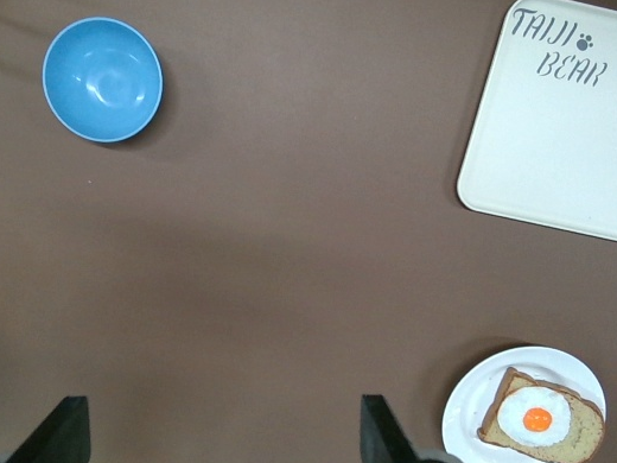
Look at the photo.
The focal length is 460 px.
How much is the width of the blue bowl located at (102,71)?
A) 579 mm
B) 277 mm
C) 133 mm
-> C) 133 mm
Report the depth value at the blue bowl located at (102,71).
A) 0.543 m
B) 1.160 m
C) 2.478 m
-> A) 0.543 m
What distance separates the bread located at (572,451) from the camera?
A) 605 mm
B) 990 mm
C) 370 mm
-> A) 605 mm
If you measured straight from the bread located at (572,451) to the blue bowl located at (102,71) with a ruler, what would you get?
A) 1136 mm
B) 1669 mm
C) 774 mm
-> C) 774 mm
